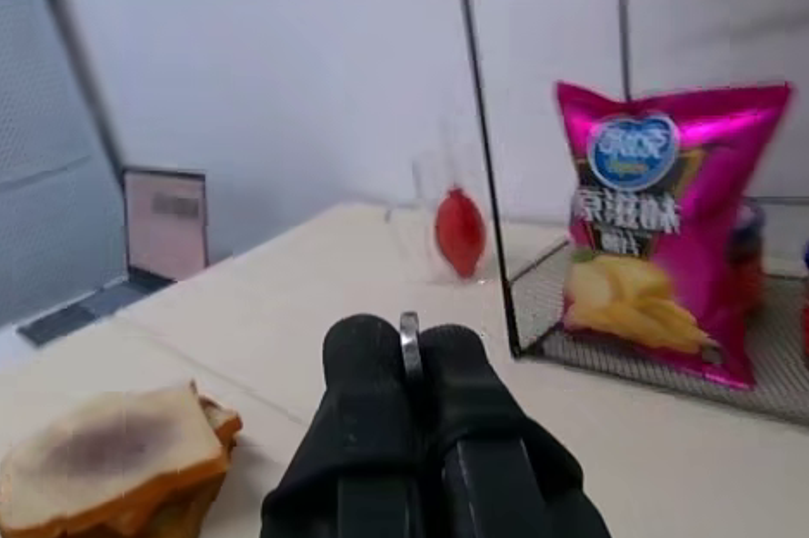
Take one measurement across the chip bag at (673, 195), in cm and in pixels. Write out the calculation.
Actual size ≈ 17.5 cm
Edges: (672, 364), (674, 95)
Size in pixels = √((674 - 672)² + (364 - 95)²) = 269 px
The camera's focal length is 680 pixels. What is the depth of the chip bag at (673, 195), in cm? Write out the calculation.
Depth = focal length × actual size / size in pixels = 680 × 17.5 / 269 = 44.2 cm
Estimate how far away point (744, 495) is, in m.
0.357
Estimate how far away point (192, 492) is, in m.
0.432
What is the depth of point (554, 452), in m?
0.070
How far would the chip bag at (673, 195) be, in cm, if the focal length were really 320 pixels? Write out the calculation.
Depth = focal length × actual size / size in pixels = 320 × 17.5 / 269 = 20.8 cm
